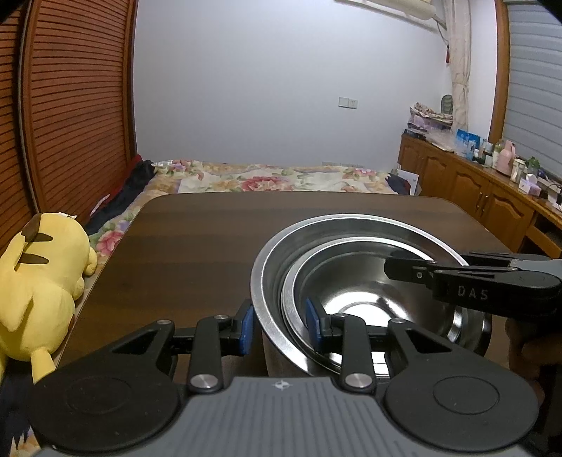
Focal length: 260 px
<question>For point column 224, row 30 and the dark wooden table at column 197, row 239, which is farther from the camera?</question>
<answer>Point column 224, row 30 is the more distant one.</answer>
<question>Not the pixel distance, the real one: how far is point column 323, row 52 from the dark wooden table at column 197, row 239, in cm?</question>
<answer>It comes to 215.3 cm.</answer>
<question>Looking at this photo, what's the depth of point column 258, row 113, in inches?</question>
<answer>Point column 258, row 113 sits about 77.7 in away.</answer>
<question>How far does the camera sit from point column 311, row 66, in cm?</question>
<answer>Roughly 179.7 cm from the viewpoint.</answer>
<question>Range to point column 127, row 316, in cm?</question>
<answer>I'd say 22.0 cm.</answer>
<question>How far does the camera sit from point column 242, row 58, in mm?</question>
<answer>About 1702 mm from the camera.</answer>
